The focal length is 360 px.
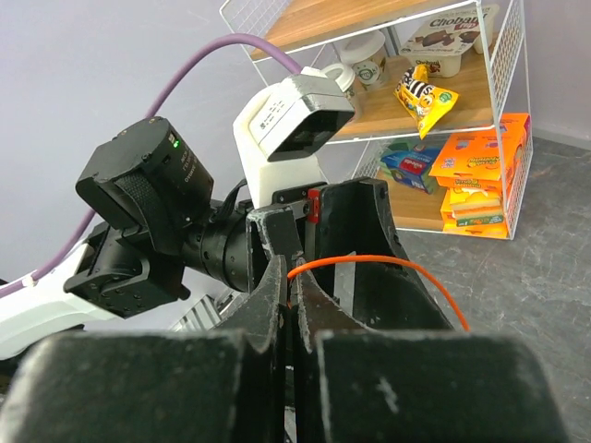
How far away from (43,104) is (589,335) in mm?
854

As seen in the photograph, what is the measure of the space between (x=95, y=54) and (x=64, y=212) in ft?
0.910

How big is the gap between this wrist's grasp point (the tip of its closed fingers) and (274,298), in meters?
0.049

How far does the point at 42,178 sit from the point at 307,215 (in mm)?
591

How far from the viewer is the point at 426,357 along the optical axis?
3.3cm

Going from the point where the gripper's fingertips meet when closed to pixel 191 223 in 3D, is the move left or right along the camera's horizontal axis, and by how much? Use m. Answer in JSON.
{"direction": "left", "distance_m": 0.066}

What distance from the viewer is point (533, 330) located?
50.2 centimetres

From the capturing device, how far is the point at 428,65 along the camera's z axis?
513 millimetres

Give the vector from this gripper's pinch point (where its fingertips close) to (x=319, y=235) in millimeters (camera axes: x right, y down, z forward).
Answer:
(17, -10, 57)

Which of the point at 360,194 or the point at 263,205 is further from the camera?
the point at 360,194

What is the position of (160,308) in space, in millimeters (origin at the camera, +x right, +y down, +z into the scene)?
(-314, 204, 844)

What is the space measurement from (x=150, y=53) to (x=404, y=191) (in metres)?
0.540

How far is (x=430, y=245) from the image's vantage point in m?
0.660

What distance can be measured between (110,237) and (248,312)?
228mm

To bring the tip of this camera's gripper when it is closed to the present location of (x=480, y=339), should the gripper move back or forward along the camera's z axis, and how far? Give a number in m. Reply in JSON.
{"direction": "back", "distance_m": 0.115}

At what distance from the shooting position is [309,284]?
11.4 centimetres

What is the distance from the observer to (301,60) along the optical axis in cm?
74.8

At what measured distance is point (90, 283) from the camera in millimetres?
268

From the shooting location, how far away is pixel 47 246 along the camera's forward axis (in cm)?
65.2

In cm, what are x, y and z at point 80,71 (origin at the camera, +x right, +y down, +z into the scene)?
(-33.8, -23.9, 56.7)

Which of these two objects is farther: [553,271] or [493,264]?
[493,264]

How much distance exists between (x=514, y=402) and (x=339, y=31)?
456mm

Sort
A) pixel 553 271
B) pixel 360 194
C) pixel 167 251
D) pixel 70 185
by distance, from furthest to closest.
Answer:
pixel 70 185 > pixel 553 271 > pixel 167 251 > pixel 360 194

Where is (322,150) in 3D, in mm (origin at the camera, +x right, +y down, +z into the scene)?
(71, -174, 884)

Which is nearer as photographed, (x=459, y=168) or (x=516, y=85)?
(x=459, y=168)

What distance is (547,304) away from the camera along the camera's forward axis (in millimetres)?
513

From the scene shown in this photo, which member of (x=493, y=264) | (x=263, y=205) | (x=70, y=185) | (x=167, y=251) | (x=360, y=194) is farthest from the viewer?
(x=70, y=185)
